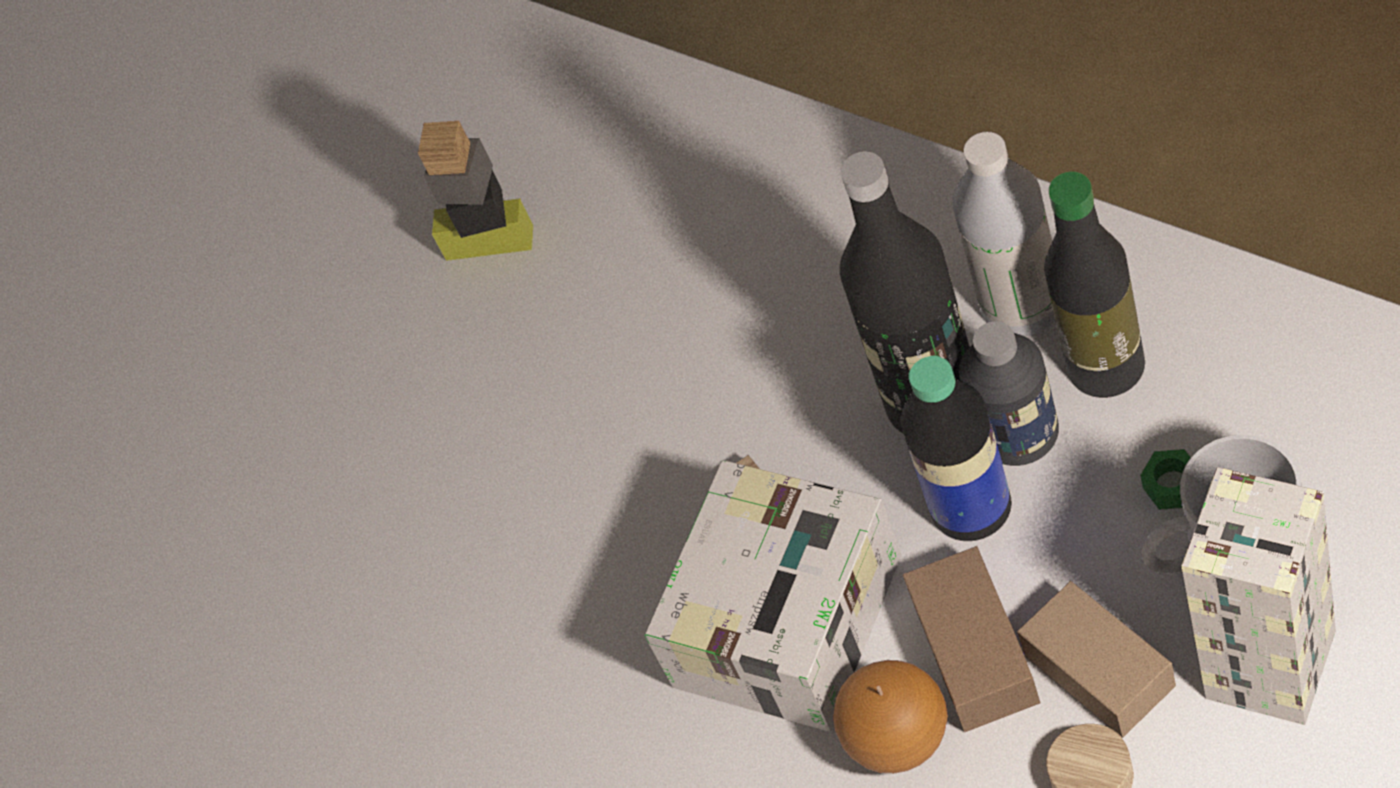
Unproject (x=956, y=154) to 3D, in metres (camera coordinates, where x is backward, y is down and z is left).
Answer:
(-2.240, -0.195, -0.209)

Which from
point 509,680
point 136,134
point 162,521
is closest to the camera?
point 509,680

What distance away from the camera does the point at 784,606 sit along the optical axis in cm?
195.5

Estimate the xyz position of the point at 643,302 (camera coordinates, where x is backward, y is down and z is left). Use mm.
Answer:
(-2235, -74, 46)

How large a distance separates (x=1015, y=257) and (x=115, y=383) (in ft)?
2.570

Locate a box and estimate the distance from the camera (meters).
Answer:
(775,594), 1.962 meters

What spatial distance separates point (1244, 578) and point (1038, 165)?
60.50 inches

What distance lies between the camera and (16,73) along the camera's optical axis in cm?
253.9

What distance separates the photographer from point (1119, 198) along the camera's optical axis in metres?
3.191

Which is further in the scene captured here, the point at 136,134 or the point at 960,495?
the point at 136,134

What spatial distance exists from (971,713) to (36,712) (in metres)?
0.747

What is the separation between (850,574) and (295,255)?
646mm

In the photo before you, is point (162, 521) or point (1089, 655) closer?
point (1089, 655)

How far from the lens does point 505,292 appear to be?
2.273 m

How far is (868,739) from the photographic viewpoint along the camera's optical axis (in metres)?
1.914

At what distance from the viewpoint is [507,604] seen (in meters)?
2.114

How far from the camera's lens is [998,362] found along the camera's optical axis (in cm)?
198.2

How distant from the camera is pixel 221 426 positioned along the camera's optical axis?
7.442 ft
